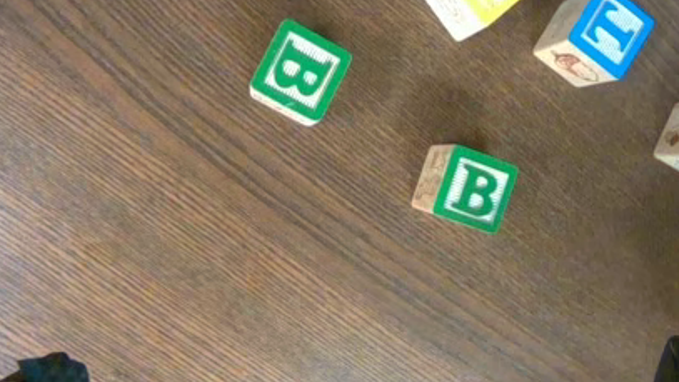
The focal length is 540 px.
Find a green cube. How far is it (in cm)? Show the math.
Position in the image: (299, 74)
Edge pixels: (281, 112), (319, 36)
Size in the image = sqrt((319 - 281)**2 + (112 - 36)**2) = 85 px
Real size ~ 3.2 cm
Distance from the camera = focal length * real size / size in the image = 540 * 3.2 / 85 = 20.3 cm
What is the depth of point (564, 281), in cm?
26.4
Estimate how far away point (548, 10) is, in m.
0.254
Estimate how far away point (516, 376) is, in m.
0.263
